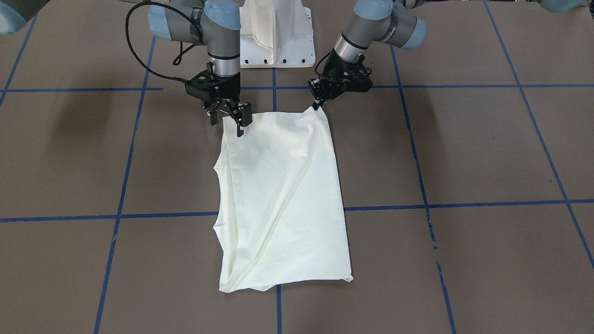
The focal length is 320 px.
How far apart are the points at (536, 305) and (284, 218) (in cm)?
63.5
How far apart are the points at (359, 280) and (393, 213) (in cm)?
19.9
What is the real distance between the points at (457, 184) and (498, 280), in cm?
25.6
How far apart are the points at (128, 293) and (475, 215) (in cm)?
88.6
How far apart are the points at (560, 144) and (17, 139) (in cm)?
156.6
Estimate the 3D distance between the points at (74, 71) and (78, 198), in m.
0.435
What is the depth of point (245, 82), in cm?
100.8
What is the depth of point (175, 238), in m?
0.792
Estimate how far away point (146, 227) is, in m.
0.805
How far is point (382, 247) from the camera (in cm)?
80.9
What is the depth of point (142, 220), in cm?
81.0
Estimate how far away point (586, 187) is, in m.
0.902
